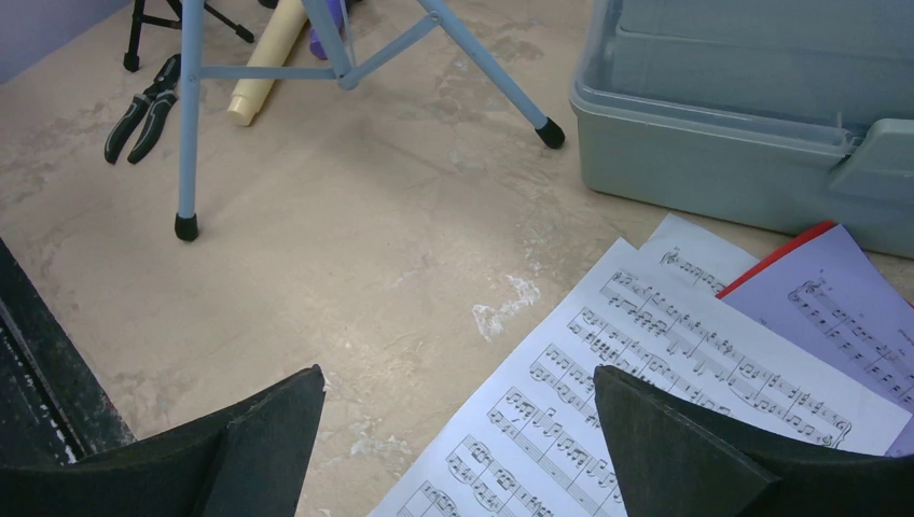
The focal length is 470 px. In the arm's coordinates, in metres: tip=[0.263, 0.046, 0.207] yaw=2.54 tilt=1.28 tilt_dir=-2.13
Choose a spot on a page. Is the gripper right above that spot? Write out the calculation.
Page: at (820, 296)
Spot straight below the gripper: (502, 465)
Offset right in the picture: about 0.232 m
Offset up in the picture: about 0.102 m
Picture right, in the arm's axes = (cos(yaw), sin(yaw)) = (cos(2.54), sin(2.54)) = (-0.824, 0.566)
Picture up, in the arm's axes = (-sin(yaw), cos(yaw)) = (-0.566, -0.824)
Move = offset right * picture right + offset up * picture up = 0.232 * (-0.824, 0.566) + 0.102 * (-0.566, -0.824) = (-0.249, 0.047) m
Goal = tip + move = (0.263, 0.046) + (-0.249, 0.047) = (0.014, 0.093) m
Length of the move = sqrt((-0.249)^2 + 0.047^2) = 0.253 m
Lined up (within 0.02 m)? 0.253 >= 0.02, so no
